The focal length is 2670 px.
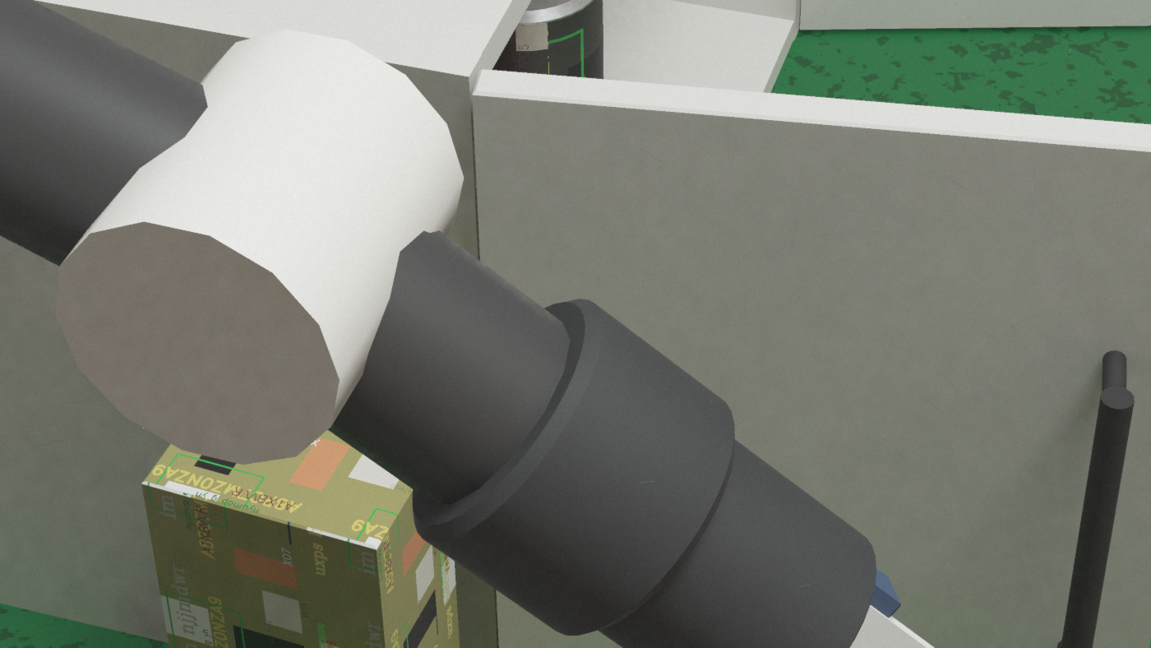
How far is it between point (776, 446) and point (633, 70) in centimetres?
48.3

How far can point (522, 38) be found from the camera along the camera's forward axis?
125.0cm

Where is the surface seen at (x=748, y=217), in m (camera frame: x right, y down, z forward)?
(0.057, -0.035, 0.881)

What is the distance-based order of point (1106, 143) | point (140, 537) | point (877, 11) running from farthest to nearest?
point (877, 11), point (140, 537), point (1106, 143)

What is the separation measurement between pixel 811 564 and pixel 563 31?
643 millimetres

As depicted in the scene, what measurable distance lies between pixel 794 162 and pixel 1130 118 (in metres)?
0.562

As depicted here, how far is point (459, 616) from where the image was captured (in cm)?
104.9

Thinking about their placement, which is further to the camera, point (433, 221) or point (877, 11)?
point (877, 11)

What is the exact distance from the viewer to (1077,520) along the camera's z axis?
948 mm

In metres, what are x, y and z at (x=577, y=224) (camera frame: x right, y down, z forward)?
(0.001, -0.033, 0.895)

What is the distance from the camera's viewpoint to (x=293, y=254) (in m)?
0.572

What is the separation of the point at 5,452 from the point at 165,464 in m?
0.145

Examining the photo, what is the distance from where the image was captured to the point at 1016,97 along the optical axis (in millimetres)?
1395

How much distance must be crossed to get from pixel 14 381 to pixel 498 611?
0.208 metres

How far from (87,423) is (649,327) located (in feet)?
0.822

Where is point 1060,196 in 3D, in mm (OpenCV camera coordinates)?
(155, -41, 856)

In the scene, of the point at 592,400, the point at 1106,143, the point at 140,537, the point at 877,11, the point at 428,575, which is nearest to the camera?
the point at 592,400

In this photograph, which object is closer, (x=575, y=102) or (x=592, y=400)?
(x=592, y=400)

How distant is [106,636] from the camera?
112.1 cm

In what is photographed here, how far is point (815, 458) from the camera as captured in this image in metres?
0.949

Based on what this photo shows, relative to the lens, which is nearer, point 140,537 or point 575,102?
point 575,102

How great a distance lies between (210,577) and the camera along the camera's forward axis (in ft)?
3.163

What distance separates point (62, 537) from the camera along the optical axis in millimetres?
1093
